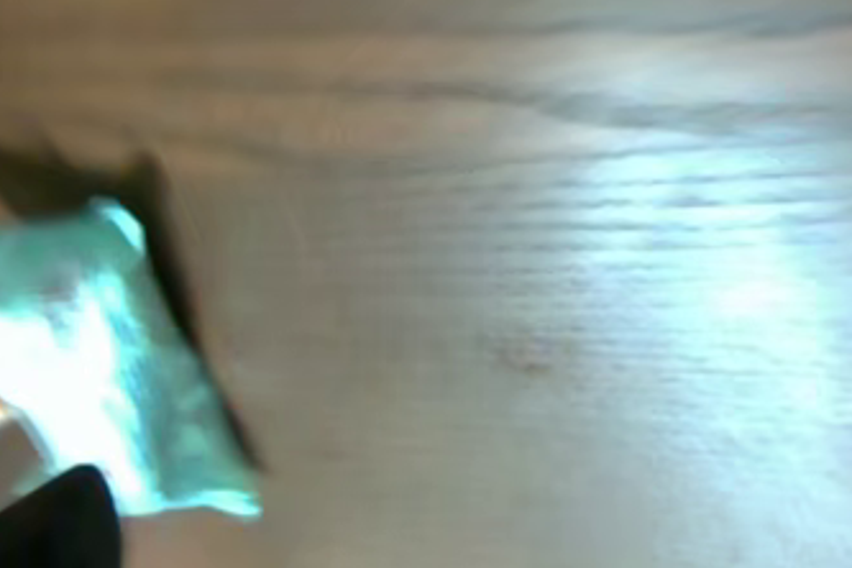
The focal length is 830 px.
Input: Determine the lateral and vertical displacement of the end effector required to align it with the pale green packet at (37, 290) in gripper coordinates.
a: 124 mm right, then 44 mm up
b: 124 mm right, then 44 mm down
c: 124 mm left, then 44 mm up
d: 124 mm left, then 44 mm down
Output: d
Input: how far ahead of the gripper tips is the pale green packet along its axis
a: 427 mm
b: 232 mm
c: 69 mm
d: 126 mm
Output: d
